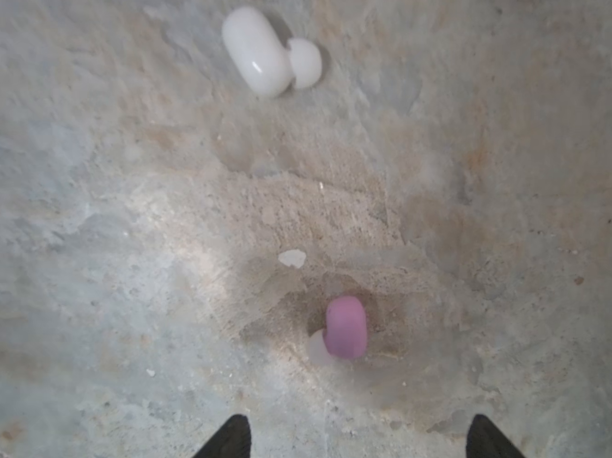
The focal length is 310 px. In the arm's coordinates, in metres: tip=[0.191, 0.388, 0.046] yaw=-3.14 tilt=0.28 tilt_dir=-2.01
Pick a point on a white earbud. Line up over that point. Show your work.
White earbud: at (270, 51)
Spot straight below the gripper: (338, 373)
Gap right in the image ≈ -0.020 m
Gap up in the image ≈ 0.103 m
Image right, in the arm's axes = (cos(yaw), sin(yaw)) = (cos(-3.14), sin(-3.14)) = (-1.000, -0.002)
Image up, in the arm's axes = (-sin(yaw), cos(yaw)) = (0.002, -1.000)
Move = gap right × image right + gap up × image up = -0.020 × (-1.000, -0.002) + 0.103 × (0.002, -1.000) = (0.020, -0.103) m
Goal = tip + move = (0.191, 0.388) + (0.020, -0.103) = (0.211, 0.285) m
Distance to move = √(0.020² + (-0.103)²) = 0.105 m
Already lined up (within 0.02 m)? 0.105 ≥ 0.02, so no
